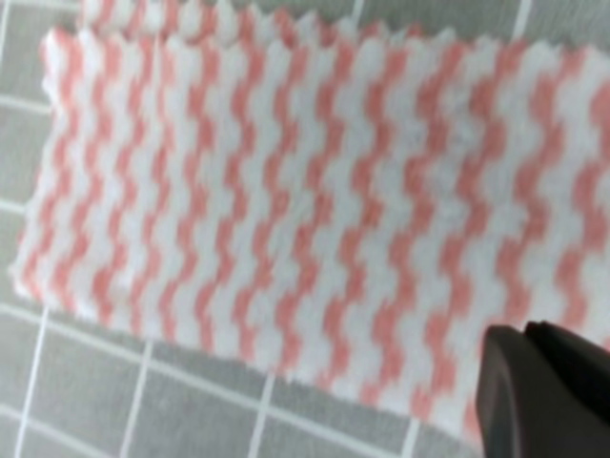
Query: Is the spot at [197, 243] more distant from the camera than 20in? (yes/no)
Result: no
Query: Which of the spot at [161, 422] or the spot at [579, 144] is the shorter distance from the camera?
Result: the spot at [579, 144]
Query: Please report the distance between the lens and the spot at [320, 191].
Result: approx. 7in
